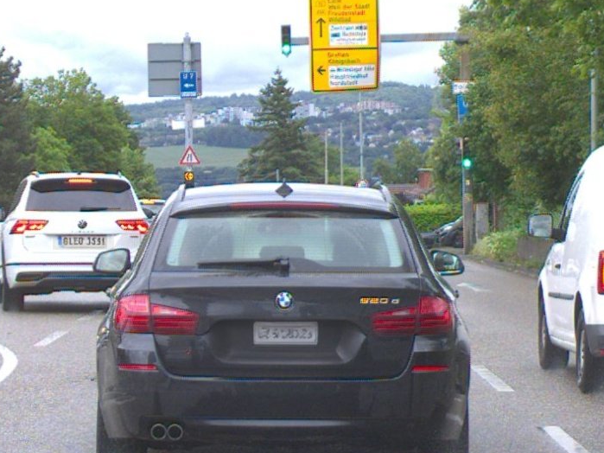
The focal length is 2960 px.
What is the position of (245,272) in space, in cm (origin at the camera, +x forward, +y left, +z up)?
(1345, 26, -21)

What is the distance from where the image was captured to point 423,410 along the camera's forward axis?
43.5 ft

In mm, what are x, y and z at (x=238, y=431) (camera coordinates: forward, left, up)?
(13238, 281, -911)

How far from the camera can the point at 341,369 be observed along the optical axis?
1333 centimetres

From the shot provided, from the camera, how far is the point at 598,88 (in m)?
58.1

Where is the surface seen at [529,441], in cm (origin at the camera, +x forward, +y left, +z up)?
(1714, -131, -123)

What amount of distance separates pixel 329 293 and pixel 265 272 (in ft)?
1.01

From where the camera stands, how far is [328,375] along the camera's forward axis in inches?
524

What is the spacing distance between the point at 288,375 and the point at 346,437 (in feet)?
1.30

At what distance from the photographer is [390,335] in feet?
43.8

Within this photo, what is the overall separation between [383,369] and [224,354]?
2.35 ft

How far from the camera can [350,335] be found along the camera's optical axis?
1340cm

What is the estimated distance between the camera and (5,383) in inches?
842

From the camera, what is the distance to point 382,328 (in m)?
13.4

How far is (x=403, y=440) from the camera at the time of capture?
1328 cm
